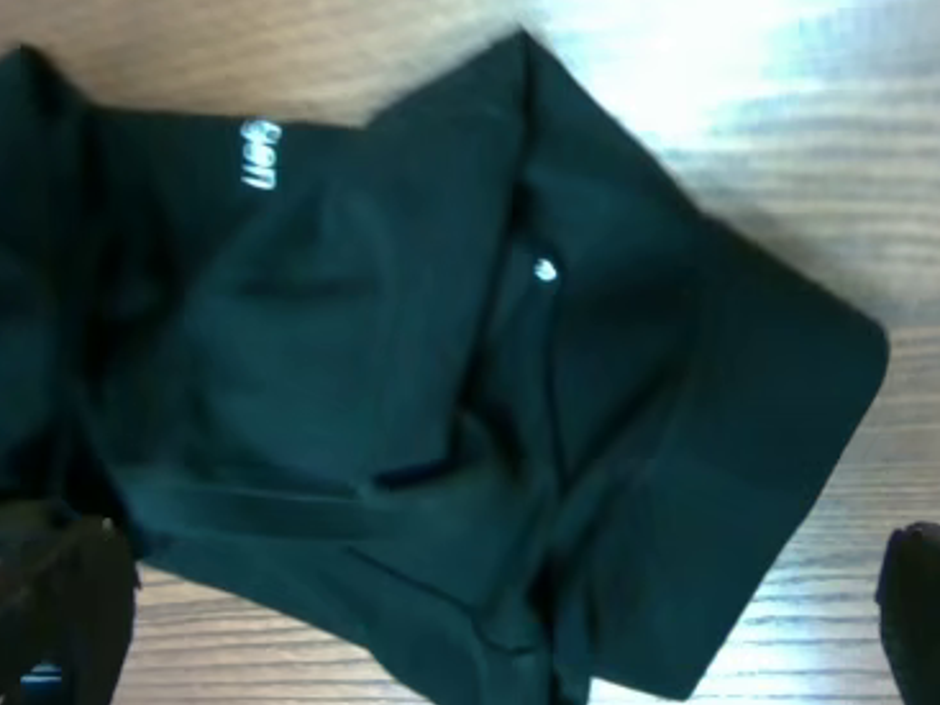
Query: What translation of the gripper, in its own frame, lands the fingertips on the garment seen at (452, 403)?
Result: left: 1.8 cm, down: 8.3 cm, forward: 15.4 cm
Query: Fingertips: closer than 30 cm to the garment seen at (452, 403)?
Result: yes
